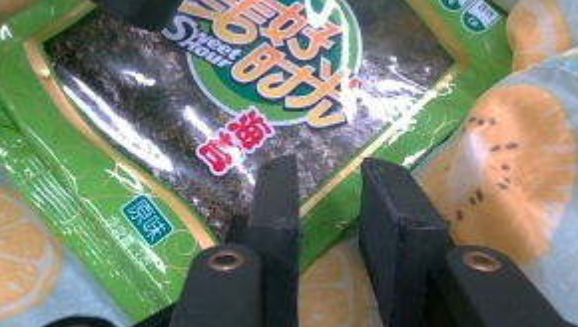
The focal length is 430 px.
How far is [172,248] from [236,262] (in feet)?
0.15

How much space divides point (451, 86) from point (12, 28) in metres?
0.14

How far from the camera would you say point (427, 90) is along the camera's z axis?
0.12 metres

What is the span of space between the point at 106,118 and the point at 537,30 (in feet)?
0.39

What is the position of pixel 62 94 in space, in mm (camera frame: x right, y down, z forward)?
(-67, -20, 129)

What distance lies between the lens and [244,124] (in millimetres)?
122

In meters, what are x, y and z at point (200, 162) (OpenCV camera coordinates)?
(-0.024, 0.000, 0.118)

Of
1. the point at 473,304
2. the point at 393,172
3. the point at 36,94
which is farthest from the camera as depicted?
the point at 36,94

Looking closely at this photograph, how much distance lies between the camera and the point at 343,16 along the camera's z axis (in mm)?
135

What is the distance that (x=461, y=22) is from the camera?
0.13m

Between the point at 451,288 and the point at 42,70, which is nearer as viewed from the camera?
the point at 451,288

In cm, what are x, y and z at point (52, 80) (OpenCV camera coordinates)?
(-7.1, -2.5, 13.1)

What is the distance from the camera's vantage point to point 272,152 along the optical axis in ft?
0.39

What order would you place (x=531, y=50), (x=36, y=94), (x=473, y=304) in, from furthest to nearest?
(x=36, y=94)
(x=531, y=50)
(x=473, y=304)

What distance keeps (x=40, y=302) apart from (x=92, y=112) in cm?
5.3

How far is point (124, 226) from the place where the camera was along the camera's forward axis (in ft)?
0.36

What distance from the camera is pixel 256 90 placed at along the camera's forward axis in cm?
12.6

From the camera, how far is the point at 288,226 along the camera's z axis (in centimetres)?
7.1

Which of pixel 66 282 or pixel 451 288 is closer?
pixel 451 288

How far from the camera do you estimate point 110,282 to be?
10.7 cm

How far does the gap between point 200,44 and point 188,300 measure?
0.309 ft

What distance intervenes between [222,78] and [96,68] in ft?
0.13

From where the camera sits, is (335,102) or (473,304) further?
(335,102)
